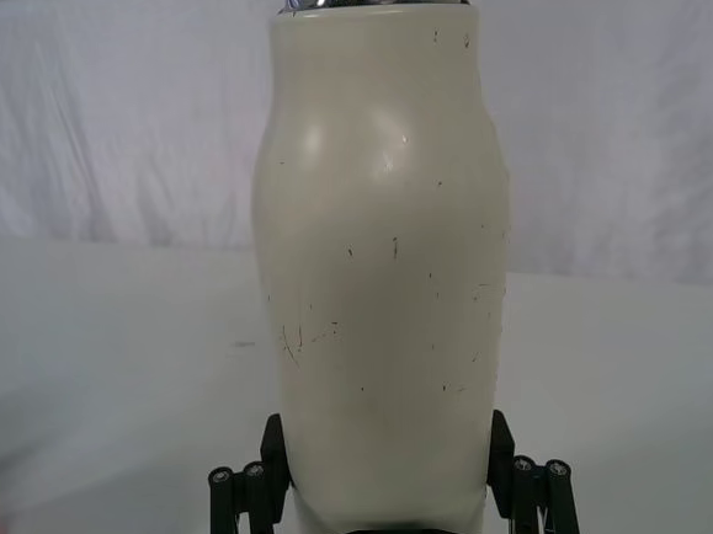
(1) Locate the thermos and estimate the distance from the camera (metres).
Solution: (382, 277), 0.107 meters
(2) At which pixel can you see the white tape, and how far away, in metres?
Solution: No white tape in view, so I can't say.
